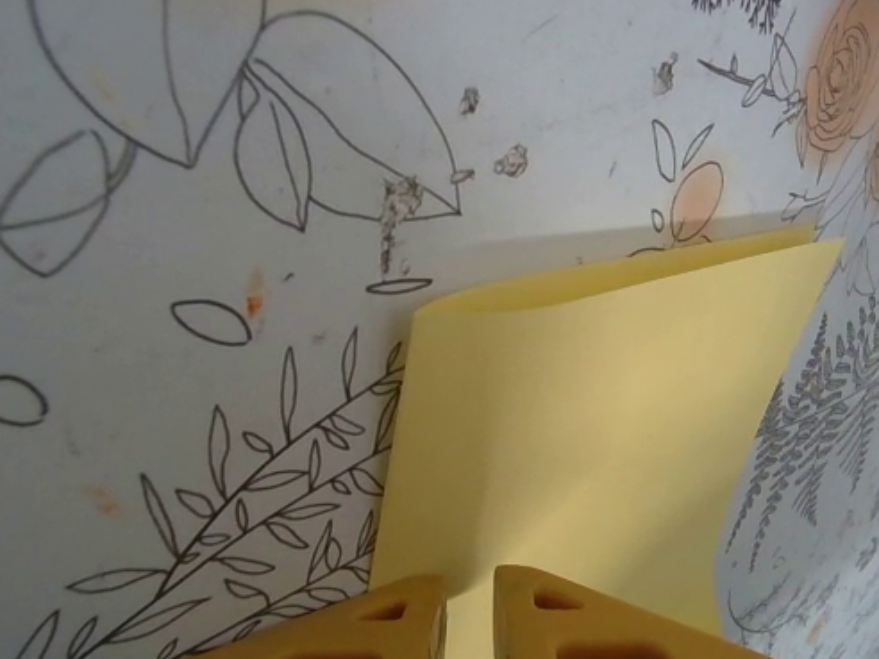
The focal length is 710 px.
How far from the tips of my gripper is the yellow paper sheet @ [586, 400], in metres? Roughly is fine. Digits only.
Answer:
0.03
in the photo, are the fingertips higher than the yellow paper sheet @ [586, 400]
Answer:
no
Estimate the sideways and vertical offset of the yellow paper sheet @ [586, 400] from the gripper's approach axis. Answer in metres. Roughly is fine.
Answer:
right by 0.02; up by 0.02
